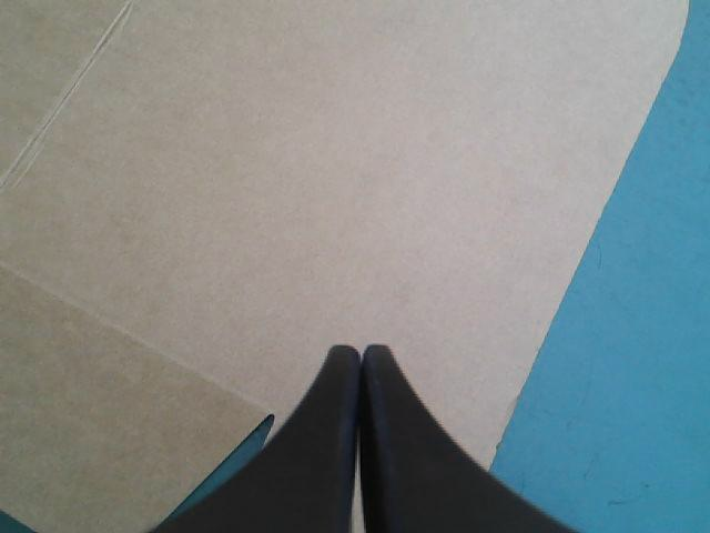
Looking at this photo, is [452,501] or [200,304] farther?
[200,304]

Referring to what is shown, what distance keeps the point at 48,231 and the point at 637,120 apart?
1.023ft

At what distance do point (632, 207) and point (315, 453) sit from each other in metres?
0.260

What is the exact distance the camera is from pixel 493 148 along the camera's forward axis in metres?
0.291

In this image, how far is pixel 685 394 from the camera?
0.873 feet

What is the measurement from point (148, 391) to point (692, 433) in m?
0.260

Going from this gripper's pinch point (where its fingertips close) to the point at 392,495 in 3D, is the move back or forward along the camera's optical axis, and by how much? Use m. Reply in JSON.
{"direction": "back", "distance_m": 0.056}

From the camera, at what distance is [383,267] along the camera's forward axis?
0.911 ft

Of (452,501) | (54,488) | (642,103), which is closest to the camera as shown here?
(452,501)

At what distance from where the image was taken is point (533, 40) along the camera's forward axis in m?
0.305

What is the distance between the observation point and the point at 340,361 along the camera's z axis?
108mm

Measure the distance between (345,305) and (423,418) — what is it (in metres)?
0.185

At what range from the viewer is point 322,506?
0.209 ft

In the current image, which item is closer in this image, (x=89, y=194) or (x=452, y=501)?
(x=452, y=501)

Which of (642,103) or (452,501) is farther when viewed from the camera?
(642,103)

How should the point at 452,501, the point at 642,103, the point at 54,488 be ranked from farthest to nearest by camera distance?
the point at 642,103 > the point at 54,488 > the point at 452,501

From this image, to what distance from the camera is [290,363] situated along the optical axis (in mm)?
267

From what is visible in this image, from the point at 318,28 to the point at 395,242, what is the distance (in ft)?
0.419

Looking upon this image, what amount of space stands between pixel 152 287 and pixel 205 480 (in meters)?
0.095

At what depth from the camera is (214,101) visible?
11.64 inches

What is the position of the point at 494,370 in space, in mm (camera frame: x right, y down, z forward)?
(68, 63, 267)

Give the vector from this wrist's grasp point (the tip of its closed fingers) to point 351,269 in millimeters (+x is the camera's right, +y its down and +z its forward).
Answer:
(-3, -18, 155)

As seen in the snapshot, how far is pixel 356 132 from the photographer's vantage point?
0.960ft

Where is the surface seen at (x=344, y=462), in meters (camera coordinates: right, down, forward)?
(-0.001, 0.030, 0.075)

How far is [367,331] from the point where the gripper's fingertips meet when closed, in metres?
0.149

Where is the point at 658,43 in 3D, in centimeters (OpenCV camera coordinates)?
(16.8, -10.8, 30.4)

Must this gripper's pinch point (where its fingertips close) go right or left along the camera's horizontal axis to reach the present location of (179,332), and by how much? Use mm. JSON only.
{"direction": "left", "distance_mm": 87}
